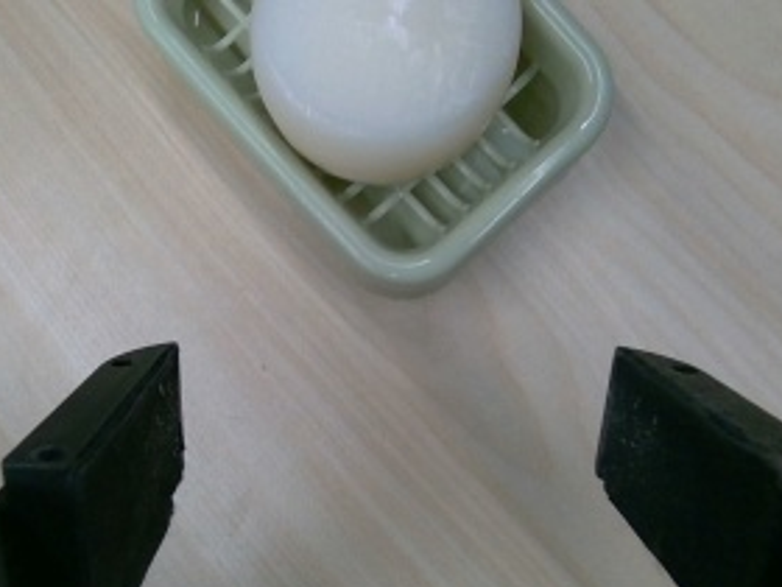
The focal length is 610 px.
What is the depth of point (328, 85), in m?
0.140
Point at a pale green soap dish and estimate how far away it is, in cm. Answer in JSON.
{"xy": [409, 230], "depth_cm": 17.9}
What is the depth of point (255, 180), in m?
0.194
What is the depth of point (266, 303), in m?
0.194
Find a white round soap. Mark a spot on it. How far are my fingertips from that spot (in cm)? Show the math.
Where the fingertips would meet: pixel (379, 370), depth ≈ 11.2 cm
White round soap: pixel (384, 74), depth ≈ 13.9 cm
Ahead = object depth - fingertip depth = 13.9 - 11.2 = 2.7 cm
Right of the fingertips ≈ 0.3 cm
Down from the fingertips ≈ -6.6 cm
Total distance = √(ahead² + right² + down²) = √(2.7² + 0.3² + (-6.6)²) = 7.1 cm
